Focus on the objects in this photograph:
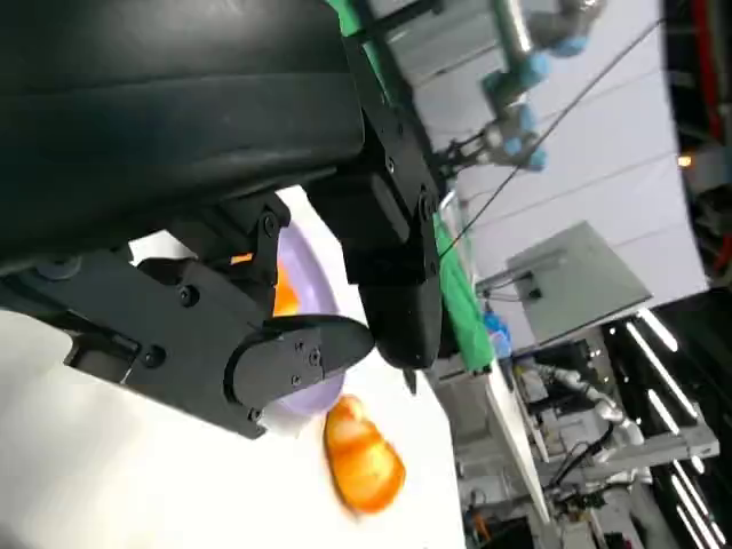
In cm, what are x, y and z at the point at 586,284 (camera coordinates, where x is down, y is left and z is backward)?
(2.6, -68.8, -144.4)

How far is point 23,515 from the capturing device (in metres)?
0.17

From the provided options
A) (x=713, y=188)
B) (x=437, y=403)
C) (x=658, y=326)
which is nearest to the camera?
(x=437, y=403)

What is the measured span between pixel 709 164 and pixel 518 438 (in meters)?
3.90

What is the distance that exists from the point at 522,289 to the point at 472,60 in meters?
1.06

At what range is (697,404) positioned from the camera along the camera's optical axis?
4.71m

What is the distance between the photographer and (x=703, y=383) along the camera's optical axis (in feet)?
15.52

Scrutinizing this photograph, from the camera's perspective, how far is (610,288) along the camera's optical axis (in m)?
1.39

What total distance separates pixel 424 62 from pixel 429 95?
175 mm

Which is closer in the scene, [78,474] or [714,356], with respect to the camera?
[78,474]

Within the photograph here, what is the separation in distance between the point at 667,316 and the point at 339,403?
18.819 feet

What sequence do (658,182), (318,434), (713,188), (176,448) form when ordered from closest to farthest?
(176,448) < (318,434) < (658,182) < (713,188)

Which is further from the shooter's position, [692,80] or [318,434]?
[692,80]

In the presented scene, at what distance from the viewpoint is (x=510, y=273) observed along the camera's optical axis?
62.66 inches

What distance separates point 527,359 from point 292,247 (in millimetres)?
2417

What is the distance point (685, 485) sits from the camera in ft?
15.42

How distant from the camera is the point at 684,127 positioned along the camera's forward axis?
4.22m

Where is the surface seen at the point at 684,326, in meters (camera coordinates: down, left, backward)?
(0.549, -3.386, -4.834)

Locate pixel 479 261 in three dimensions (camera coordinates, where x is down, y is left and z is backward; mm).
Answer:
(-76, -551, -2317)

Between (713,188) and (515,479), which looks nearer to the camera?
(515,479)

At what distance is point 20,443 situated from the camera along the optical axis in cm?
17.5

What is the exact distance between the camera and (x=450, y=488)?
0.69m

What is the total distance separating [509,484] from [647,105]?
195.6 centimetres
